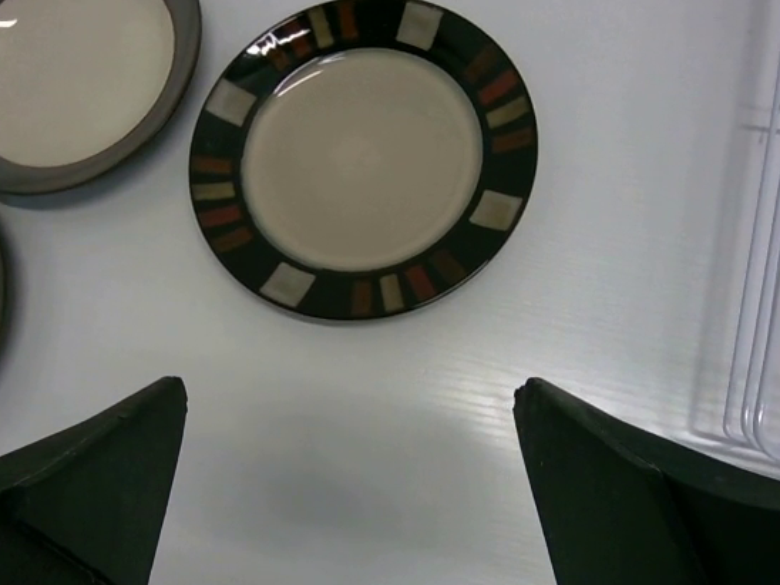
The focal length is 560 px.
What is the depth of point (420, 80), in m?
0.374
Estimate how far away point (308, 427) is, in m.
0.344
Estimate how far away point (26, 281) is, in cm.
39.6
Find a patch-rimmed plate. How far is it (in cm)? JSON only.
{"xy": [363, 153], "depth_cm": 37.1}
